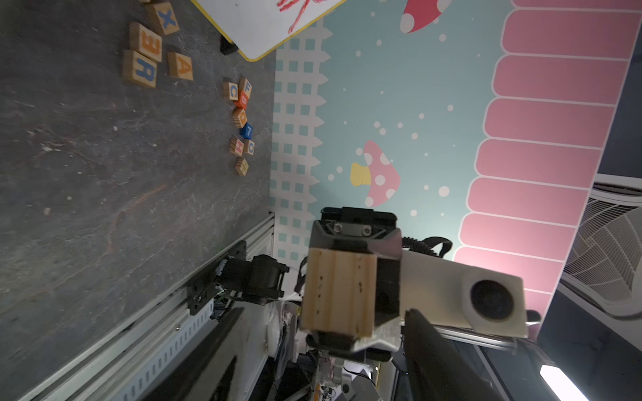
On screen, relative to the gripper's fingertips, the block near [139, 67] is higher.
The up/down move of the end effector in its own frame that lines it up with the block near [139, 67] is 9.4 centimetres up.
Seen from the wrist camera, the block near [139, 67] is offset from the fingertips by 21.9 centimetres to the left.
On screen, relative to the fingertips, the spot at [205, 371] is lower.
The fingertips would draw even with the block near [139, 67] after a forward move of 23.9 centimetres.
